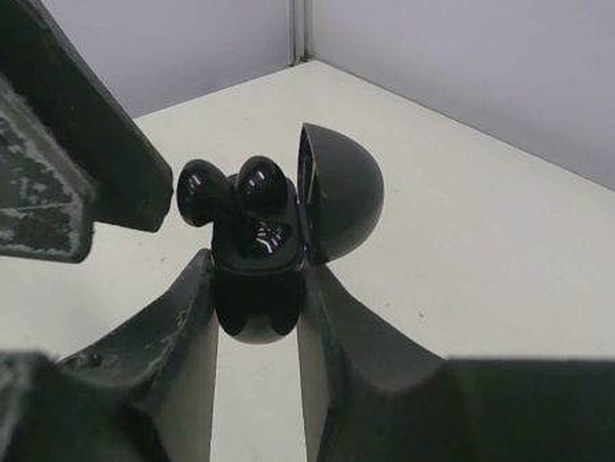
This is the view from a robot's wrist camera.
What distance separates pixel (498,241) from the camera (centimeters)?
Along the camera's viewing axis, pixel (498,241) is 52.1 centimetres out.
What's the distance to pixel (321,400) from the camera position (centimeters)?
The depth of pixel (321,400) is 9.3 centimetres.
What's the range from the camera to pixel (194,326) (centimeters)?
Relative to the camera, pixel (194,326) sits at a depth of 9.4 centimetres.
Does pixel (263,428) appear deeper in the image than pixel (304,230)? Answer yes or no.
Yes
Tell me how far into the scene pixel (491,80) sits, measured from the camera. Give it in centimeters.
Pixel (491,80) appears at a camera distance of 67.2 centimetres.
Guess how far pixel (308,272) is from the lens. Give it in centimeters.
Pixel (308,272) has a depth from the camera of 12.7 centimetres.
